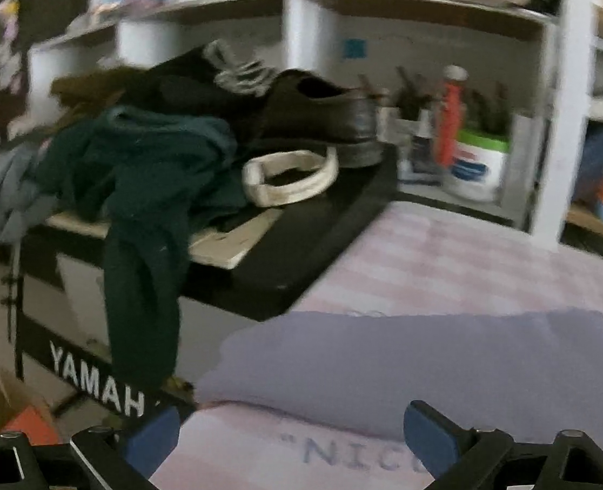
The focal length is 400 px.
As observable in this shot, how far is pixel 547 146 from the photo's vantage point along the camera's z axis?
18.97 inches

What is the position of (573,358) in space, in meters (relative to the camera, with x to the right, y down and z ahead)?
(0.202, 0.075, 0.241)

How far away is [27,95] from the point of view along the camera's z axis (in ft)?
4.191

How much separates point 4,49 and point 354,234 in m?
1.802

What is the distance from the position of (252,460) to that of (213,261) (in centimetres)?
18.4

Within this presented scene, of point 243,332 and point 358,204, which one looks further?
point 358,204

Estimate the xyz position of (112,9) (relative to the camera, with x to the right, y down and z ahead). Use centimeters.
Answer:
(-37.3, -50.0, 65.9)

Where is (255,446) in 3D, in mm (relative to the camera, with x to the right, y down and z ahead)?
(-22, 95, 174)

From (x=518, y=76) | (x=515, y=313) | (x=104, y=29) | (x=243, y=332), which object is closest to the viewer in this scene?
(x=243, y=332)

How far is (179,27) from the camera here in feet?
2.762

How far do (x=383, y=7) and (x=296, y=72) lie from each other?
28.0cm

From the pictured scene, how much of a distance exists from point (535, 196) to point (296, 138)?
1.157ft

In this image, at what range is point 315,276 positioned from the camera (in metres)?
0.332

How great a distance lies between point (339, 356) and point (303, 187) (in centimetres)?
19.4

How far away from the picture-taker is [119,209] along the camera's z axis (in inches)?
12.26

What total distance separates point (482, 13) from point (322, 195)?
15.76 inches

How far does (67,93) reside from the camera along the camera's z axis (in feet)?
1.954

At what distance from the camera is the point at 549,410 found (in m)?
0.195

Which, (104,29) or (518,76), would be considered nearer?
(518,76)

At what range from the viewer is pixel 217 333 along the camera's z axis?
0.338m

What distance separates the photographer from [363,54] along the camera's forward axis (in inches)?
30.33

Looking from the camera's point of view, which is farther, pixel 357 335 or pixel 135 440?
pixel 357 335

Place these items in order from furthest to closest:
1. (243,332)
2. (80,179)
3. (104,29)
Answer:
(104,29) > (80,179) > (243,332)
